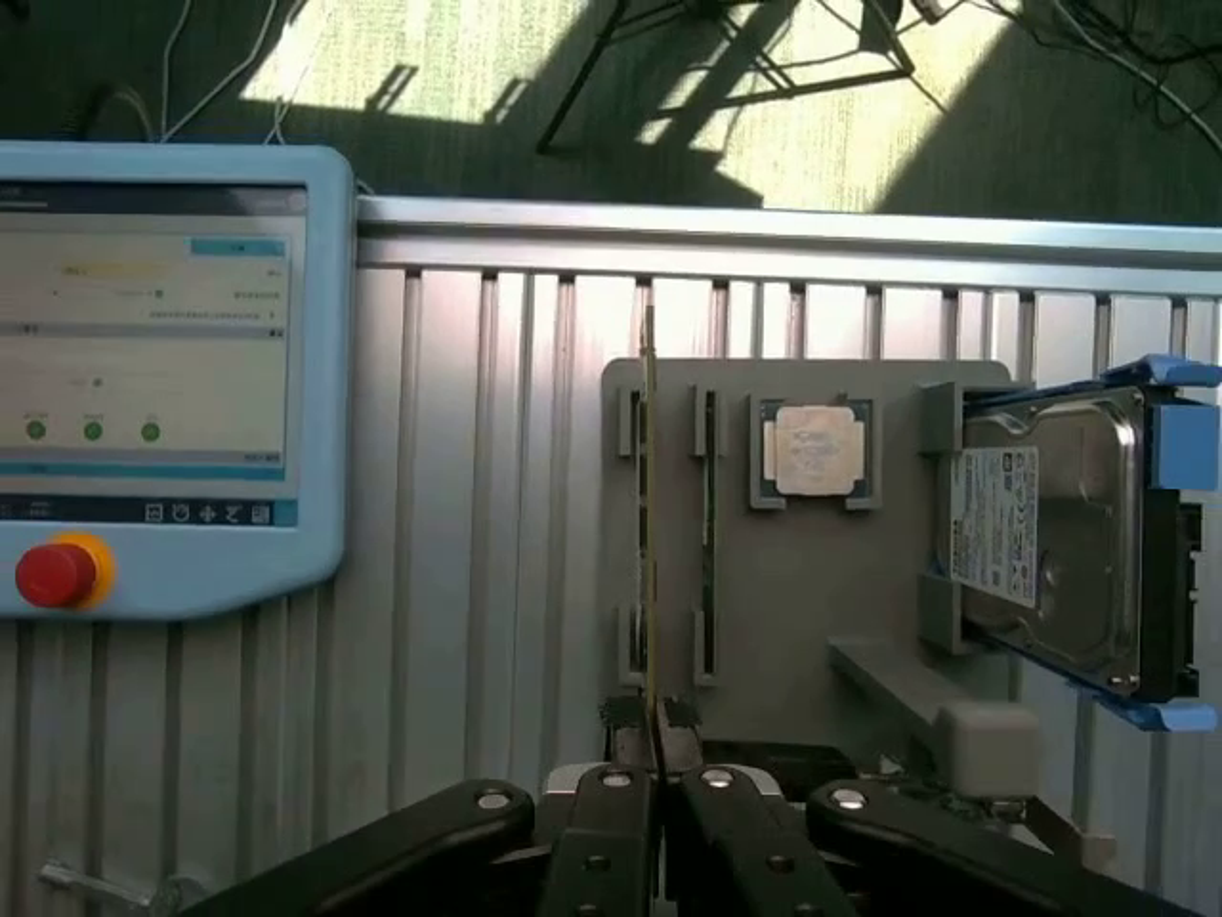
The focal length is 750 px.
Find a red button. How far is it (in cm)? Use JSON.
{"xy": [58, 574], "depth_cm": 33.3}
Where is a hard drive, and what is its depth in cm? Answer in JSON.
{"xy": [1072, 553], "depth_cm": 26.2}
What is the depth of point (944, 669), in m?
0.38
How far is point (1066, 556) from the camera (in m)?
0.27
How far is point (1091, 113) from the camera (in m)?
1.22
